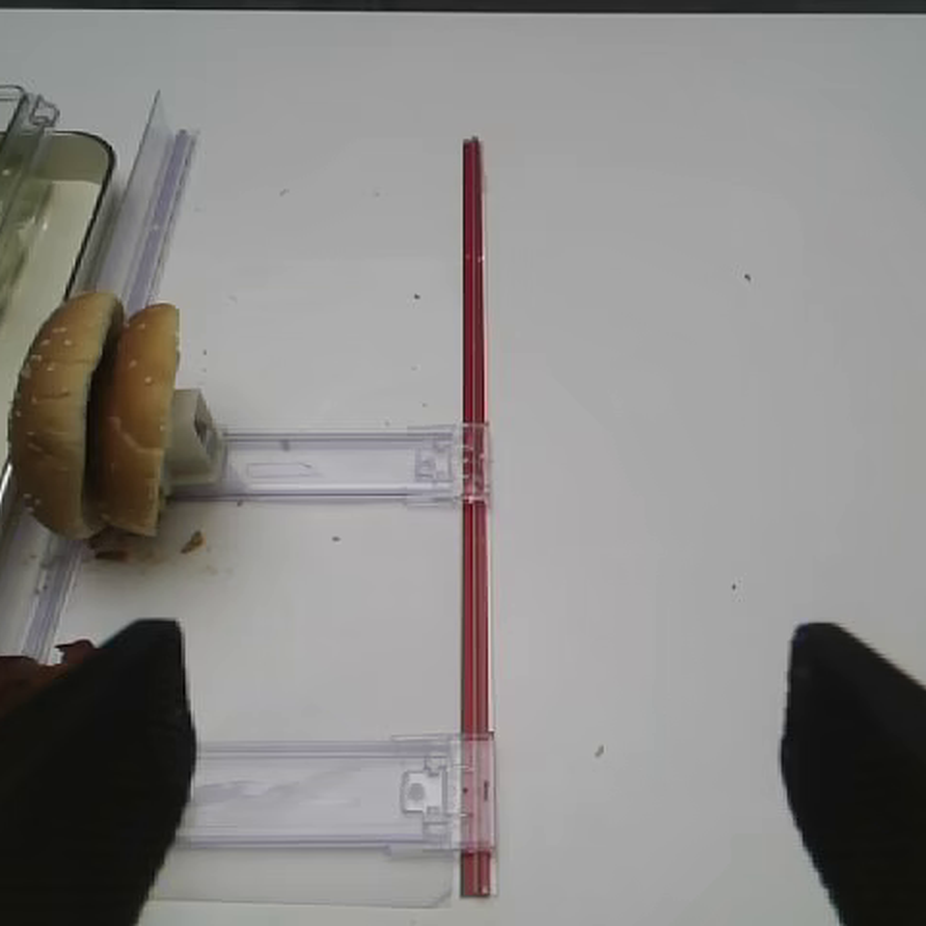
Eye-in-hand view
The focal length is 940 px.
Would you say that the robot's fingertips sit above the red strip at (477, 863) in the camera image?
Yes
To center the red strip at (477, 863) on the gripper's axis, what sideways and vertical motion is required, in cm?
0.3 cm to the left; 17.3 cm down
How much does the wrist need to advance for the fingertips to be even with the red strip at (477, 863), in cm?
Around 14.0 cm
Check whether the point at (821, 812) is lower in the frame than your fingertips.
Yes
